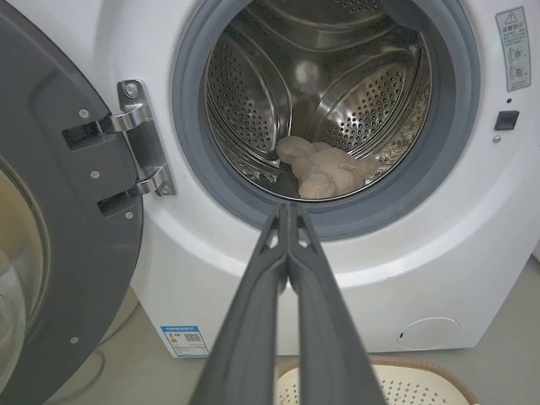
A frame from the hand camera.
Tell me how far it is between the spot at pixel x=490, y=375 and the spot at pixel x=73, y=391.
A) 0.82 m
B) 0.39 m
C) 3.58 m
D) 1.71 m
A
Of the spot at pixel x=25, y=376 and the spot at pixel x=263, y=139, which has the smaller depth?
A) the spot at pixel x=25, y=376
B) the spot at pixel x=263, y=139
A
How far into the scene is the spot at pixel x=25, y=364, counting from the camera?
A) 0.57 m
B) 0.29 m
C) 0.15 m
B
